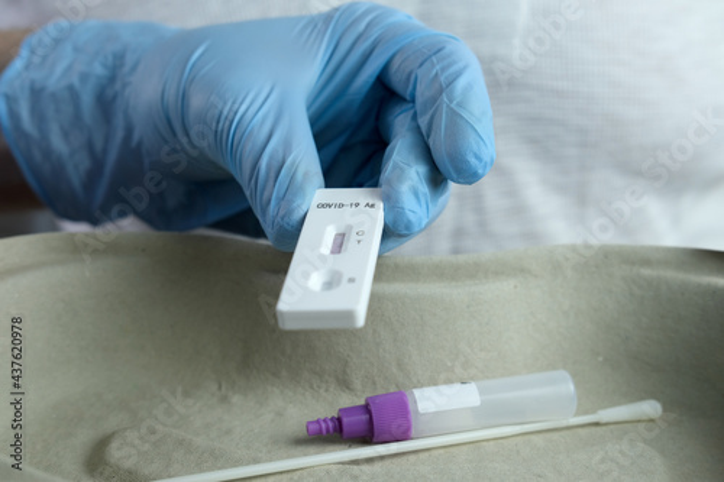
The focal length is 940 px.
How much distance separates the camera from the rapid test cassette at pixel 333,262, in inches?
8.9 inches
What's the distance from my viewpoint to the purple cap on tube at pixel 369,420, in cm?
24.6 centimeters
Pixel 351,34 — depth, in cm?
30.6 centimeters
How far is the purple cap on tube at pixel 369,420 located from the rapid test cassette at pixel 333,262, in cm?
4.8 centimeters
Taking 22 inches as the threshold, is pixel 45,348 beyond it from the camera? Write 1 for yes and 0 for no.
0
